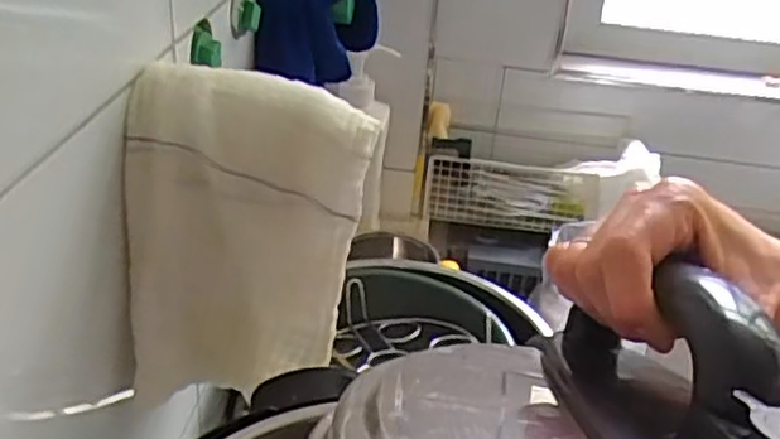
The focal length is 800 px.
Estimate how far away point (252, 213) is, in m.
0.444
